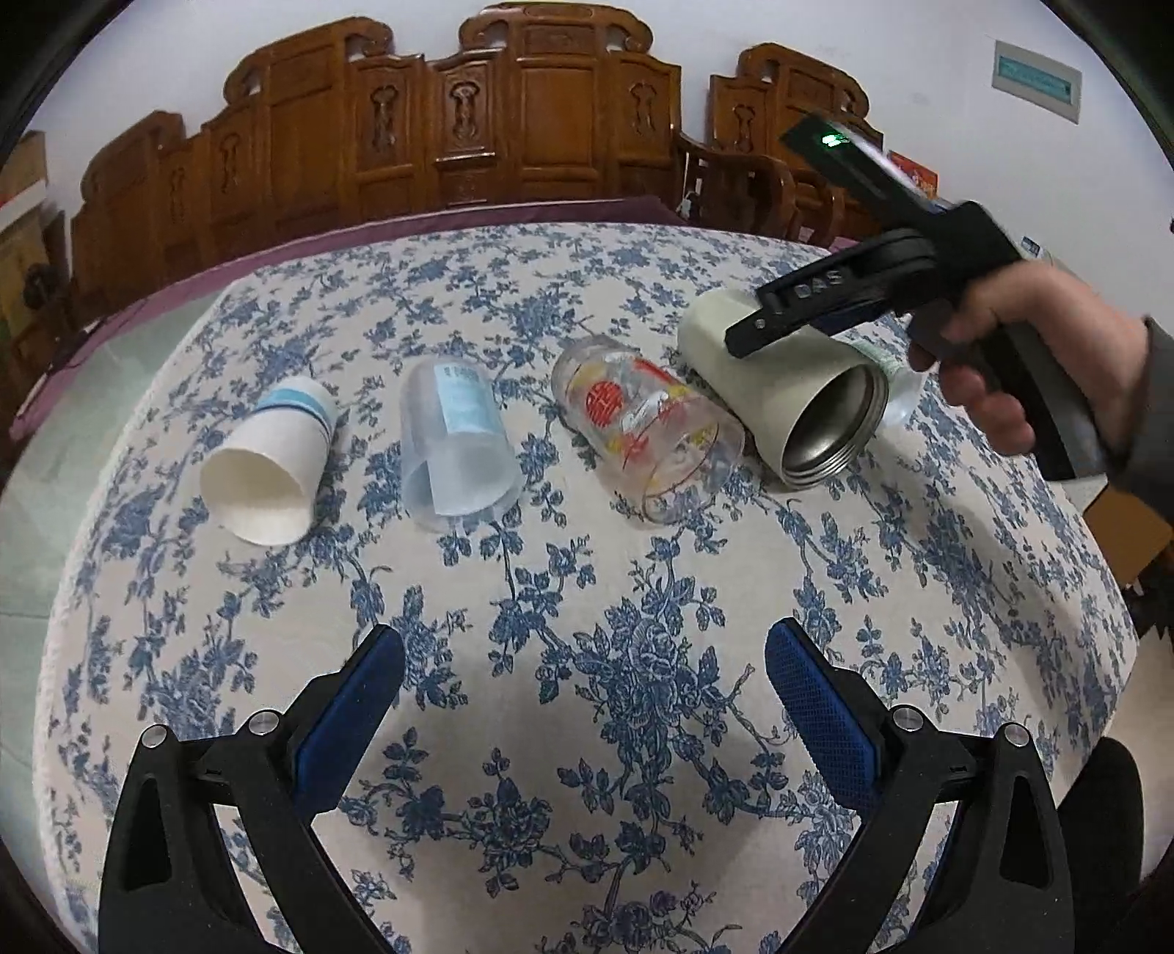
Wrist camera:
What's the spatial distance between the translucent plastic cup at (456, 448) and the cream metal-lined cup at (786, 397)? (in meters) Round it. 0.17
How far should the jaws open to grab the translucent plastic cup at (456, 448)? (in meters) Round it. 0.05
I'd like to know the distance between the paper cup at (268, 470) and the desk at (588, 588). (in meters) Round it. 0.17
